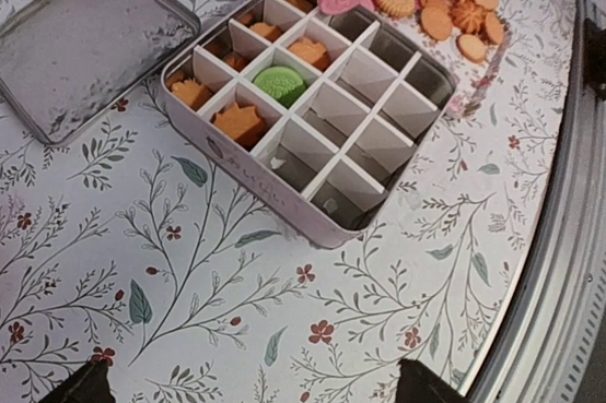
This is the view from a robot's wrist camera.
Between the lid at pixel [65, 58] and the green cookie, which has the larger pixel column number, counting from the image's left edge: the green cookie or the lid?
1) the lid
2) the green cookie
=> 2
If the lid were shoved to the left across the picture, would it head toward the edge or the middle?
1) the middle
2) the edge
=> 2
